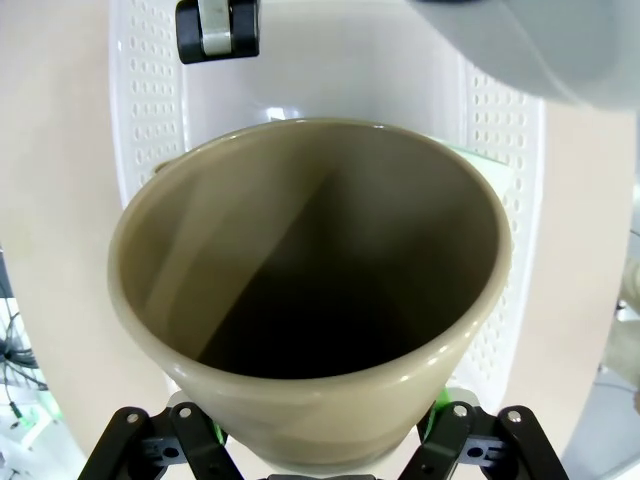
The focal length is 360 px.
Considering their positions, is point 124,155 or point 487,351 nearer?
point 124,155

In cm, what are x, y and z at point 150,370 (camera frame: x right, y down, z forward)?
(-14.5, 10.0, 27.4)

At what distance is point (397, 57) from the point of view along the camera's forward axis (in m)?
0.213

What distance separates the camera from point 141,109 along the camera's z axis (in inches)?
6.25

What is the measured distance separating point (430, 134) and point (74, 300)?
30.4 centimetres

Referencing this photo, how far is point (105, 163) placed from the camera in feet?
0.731

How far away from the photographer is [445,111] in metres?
0.225

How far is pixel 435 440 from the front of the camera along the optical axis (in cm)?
8.3

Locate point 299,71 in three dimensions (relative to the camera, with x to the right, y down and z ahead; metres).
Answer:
(-0.014, -0.116, 0.214)

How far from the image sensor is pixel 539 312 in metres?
0.276

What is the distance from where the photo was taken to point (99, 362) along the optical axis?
0.270 m

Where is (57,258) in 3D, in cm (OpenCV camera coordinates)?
(-21.4, 0.5, 24.1)

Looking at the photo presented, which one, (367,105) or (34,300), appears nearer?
(367,105)

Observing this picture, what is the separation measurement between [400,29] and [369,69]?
0.123 feet

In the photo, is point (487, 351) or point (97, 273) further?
point (97, 273)

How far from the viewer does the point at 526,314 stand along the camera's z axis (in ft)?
0.900

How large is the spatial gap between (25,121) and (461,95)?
333 mm

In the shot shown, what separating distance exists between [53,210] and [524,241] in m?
0.327

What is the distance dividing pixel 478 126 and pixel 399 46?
74mm

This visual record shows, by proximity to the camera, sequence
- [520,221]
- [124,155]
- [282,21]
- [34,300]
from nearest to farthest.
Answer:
[124,155]
[520,221]
[282,21]
[34,300]

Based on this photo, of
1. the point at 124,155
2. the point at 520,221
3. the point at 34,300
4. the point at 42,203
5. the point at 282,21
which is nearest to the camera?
the point at 124,155

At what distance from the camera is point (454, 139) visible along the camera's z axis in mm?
231

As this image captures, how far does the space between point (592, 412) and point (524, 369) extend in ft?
5.839
